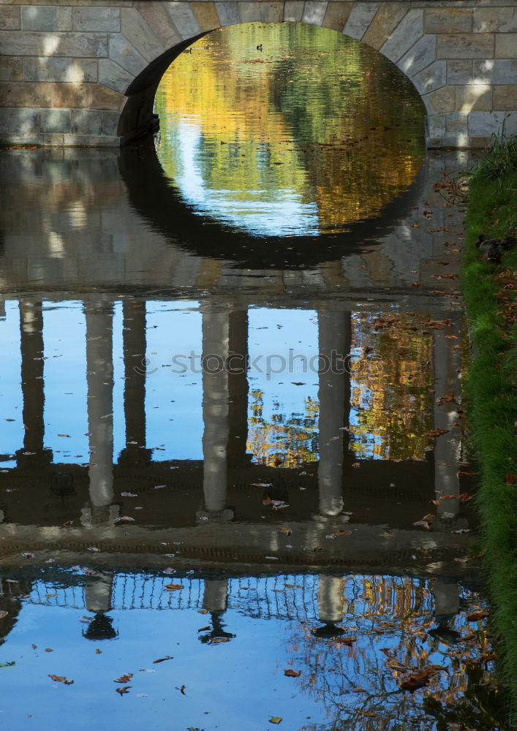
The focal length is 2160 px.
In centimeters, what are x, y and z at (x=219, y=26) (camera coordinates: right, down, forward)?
(-64, -547, 3491)

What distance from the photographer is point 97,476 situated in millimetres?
11937

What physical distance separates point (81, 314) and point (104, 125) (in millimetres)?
19278

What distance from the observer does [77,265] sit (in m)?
20.9

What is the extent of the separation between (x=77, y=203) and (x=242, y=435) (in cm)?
1482

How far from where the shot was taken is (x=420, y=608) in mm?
9078

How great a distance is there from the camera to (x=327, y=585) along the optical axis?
31.2ft

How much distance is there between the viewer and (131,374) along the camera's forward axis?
1504 centimetres

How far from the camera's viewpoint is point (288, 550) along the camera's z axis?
10250 mm

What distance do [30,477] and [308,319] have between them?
6.14 m

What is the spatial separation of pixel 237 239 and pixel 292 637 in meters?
15.0

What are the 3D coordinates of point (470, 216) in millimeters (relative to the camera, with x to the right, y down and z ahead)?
(2338, -1648, 23828)

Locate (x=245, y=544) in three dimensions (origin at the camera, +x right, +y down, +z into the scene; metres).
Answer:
(-0.06, 0.86, 10.41)

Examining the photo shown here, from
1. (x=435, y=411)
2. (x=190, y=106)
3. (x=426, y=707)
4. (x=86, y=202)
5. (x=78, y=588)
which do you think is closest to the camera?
(x=426, y=707)

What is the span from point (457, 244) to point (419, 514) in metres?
11.7

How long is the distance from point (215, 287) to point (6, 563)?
9621 mm

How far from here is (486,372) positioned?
13555 mm

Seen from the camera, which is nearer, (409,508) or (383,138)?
(409,508)

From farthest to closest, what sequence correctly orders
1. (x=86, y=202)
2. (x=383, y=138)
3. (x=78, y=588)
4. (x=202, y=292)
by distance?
(x=383, y=138), (x=86, y=202), (x=202, y=292), (x=78, y=588)

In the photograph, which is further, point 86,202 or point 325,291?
point 86,202

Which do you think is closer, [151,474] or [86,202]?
[151,474]

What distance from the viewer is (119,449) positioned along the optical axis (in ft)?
41.4

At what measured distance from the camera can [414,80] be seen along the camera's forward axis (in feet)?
115
